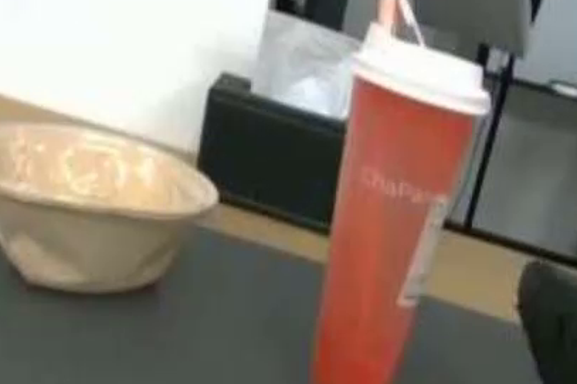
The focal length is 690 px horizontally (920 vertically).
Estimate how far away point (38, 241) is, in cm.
49.7
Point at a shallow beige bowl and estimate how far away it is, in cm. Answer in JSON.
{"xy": [94, 209], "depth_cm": 47.7}
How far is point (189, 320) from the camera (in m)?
0.54
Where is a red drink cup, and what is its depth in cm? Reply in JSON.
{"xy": [420, 99], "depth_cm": 40.2}
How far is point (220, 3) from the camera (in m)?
0.90
